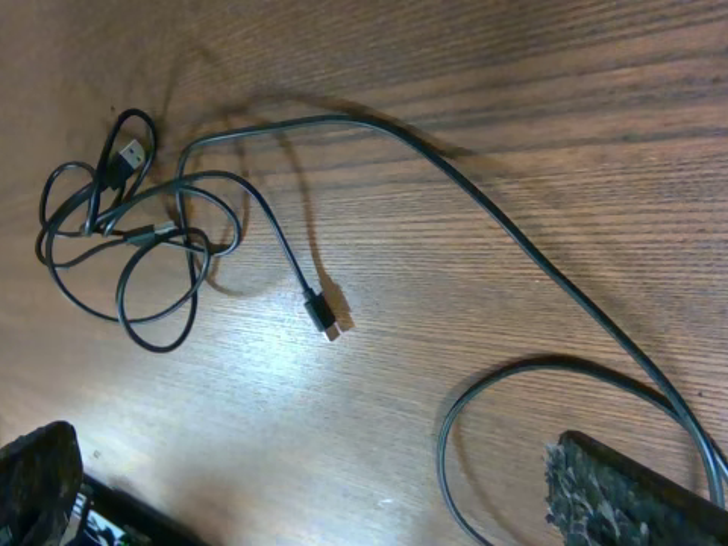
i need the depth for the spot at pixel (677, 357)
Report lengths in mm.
166
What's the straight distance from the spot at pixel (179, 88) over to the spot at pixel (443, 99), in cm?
14.2
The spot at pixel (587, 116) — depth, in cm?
15.3
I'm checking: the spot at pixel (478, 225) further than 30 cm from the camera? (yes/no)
no
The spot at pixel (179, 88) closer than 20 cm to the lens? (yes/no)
no
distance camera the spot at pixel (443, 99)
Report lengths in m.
0.174
